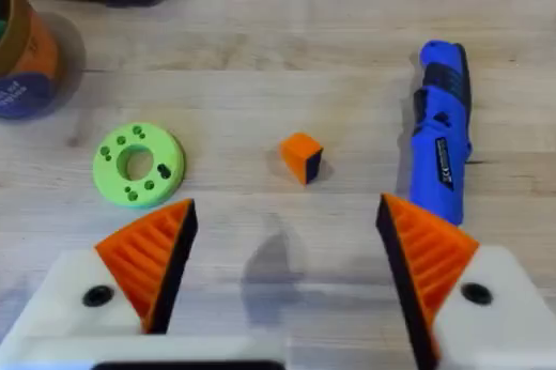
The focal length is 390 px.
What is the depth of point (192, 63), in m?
0.434
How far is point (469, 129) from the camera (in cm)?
40.5
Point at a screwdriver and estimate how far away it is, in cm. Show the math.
Location: (443, 127)
Edge pixels: (414, 131), (469, 134)
Apparent span = √((469 - 414)² + (134 - 131)²) = 55 px
True span ≈ 5.0 cm
Distance = focal length · true span / apparent span = 390 · 5.0 / 55 = 35.5 cm
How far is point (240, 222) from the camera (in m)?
0.393
